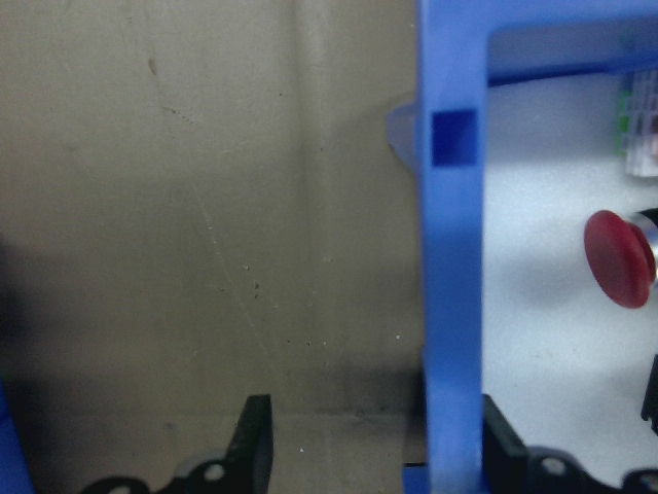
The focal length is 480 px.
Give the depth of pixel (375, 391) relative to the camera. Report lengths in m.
0.251m.
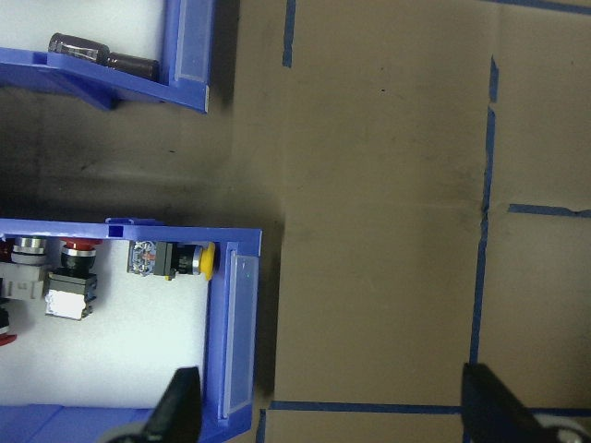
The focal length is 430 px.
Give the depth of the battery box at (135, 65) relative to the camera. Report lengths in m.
0.415m.
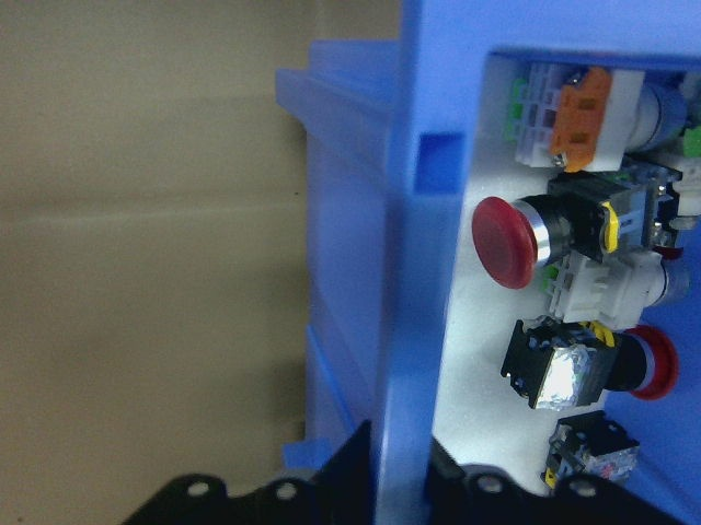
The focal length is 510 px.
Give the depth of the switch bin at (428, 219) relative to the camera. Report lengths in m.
0.089m.
